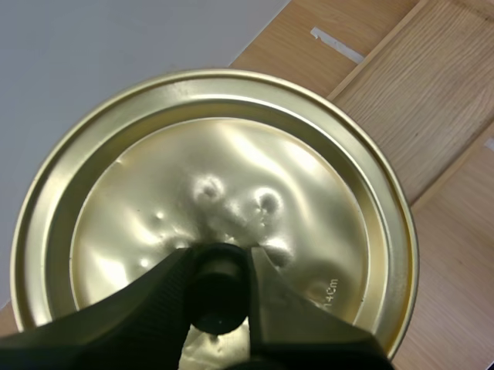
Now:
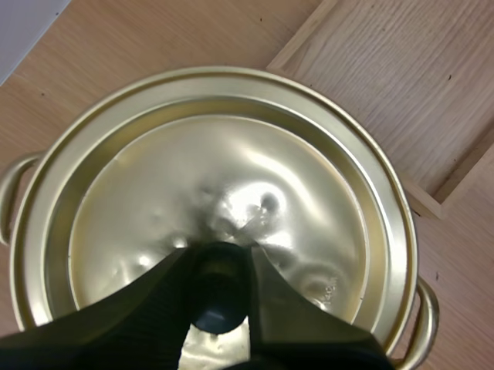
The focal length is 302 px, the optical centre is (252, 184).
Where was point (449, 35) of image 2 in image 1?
[416, 109]
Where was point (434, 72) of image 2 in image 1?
[406, 130]
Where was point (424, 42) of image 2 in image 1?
[398, 113]
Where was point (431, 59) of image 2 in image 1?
[403, 123]
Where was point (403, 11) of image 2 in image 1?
[384, 96]
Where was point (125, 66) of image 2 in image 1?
hidden
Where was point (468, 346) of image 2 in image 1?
[443, 329]
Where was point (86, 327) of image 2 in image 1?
on the gripper
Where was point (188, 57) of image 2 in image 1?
hidden
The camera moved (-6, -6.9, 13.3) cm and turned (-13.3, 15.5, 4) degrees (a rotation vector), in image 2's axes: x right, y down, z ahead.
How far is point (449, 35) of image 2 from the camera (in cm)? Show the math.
In image 1: (416, 109)
Lens distortion: small
Without the rotation = (416, 109) rotated by (13.3, -15.5, -4) degrees = (323, 32)
Disparity in x = 323 - 449 = -126 px
Pixels from centre = 323 - 252 = 71 px
Depth = (focal length * move right - pixels from centre * move ahead) / disparity = (302 * (-6) - 71 * 13.3) / (-126) = (-1812 - 944.3) / (-126) = -2756.3 / (-126) = 21.9 cm
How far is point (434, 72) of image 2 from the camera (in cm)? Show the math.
In image 1: (406, 130)
Lens distortion: small
Without the rotation = (406, 130) rotated by (13.3, -15.5, -4) degrees = (314, 54)
Disparity in x = 314 - 434 = -120 px
Pixels from centre = 314 - 252 = 62 px
Depth = (focal length * move right - pixels from centre * move ahead) / disparity = (302 * (-6) - 62 * 13.3) / (-120) = (-1812 - 824.6) / (-120) = -2636.6 / (-120) = 22.0 cm
